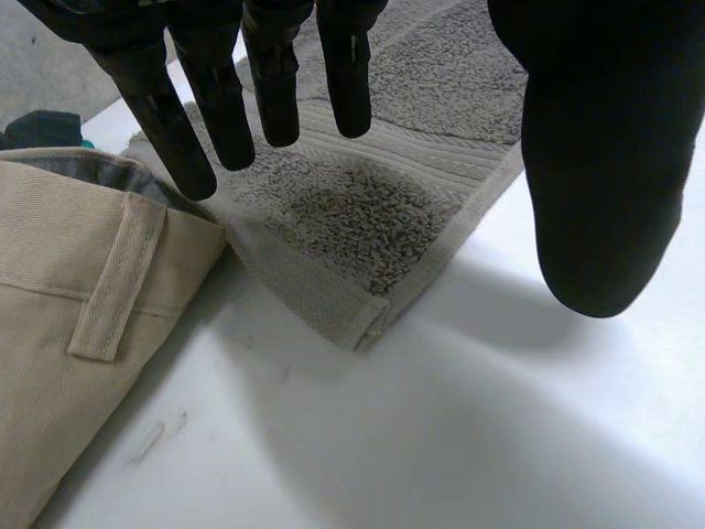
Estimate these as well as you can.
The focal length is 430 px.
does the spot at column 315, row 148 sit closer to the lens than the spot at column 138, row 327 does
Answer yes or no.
No
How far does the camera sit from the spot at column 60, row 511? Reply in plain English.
The spot at column 60, row 511 is at a depth of 13.9 cm.
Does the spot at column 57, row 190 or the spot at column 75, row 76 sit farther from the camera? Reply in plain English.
For the spot at column 57, row 190 versus the spot at column 75, row 76, the deeper object is the spot at column 75, row 76.
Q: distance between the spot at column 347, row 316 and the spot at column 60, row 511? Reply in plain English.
A straight line from the spot at column 347, row 316 to the spot at column 60, row 511 would be 11.3 cm long.
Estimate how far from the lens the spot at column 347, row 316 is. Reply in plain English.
Looking through the camera, the spot at column 347, row 316 is about 14.1 cm away.
